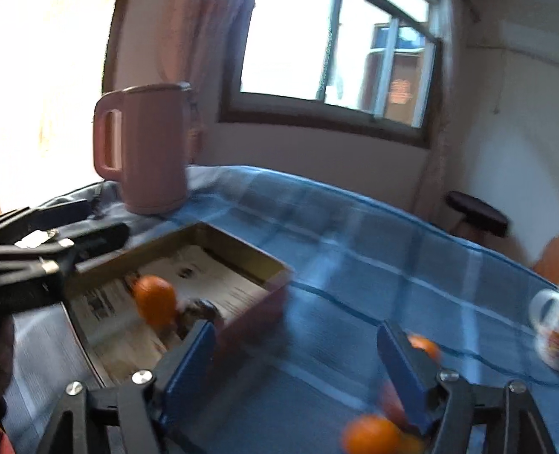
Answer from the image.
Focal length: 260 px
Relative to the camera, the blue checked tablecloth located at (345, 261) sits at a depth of 343 millimeters.
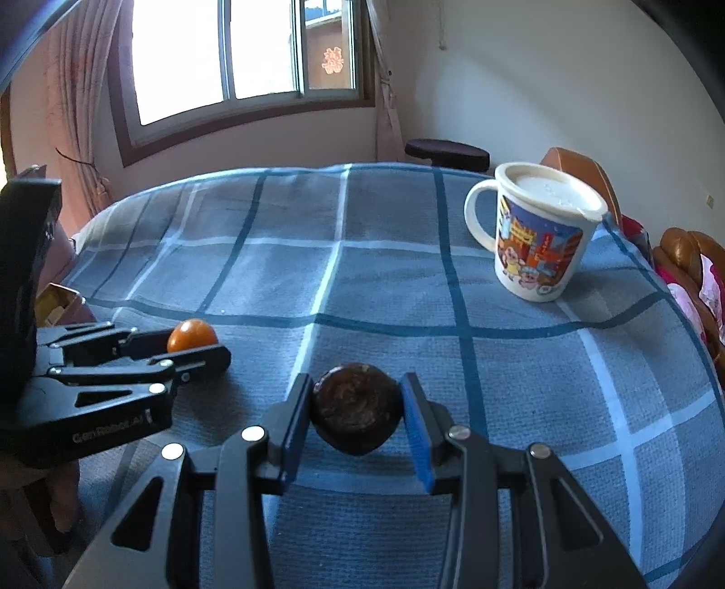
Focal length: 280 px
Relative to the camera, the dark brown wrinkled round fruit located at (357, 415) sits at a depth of 103 millimeters.
